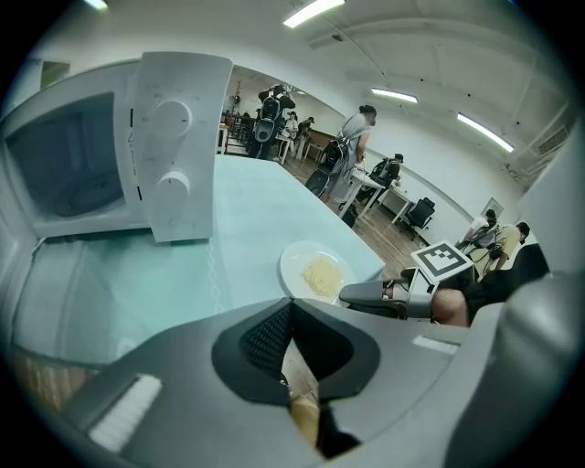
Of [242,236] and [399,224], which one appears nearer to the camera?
[242,236]

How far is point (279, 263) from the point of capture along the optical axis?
24.7 cm

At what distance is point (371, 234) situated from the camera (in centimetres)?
218.5

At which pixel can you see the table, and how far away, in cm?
(368, 181), 178.7 cm

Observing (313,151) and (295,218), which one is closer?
(295,218)

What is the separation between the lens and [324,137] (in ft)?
15.975

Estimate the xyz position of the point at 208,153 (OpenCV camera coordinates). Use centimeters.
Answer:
(-10.0, -9.5, 13.8)

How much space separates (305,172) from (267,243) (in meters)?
3.900

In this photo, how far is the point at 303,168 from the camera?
13.098ft

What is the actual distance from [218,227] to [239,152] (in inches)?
146.21

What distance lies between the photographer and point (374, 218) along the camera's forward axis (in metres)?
2.766

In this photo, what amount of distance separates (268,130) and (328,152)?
1.428m

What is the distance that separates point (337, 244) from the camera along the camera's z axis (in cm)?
35.5

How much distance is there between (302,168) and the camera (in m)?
3.919

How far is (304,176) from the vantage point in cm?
338.7

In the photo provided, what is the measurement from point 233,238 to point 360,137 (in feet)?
5.648

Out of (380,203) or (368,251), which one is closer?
(368,251)

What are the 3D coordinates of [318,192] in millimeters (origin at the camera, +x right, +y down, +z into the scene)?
(324, -476, 1605)

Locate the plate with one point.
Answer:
[315, 271]
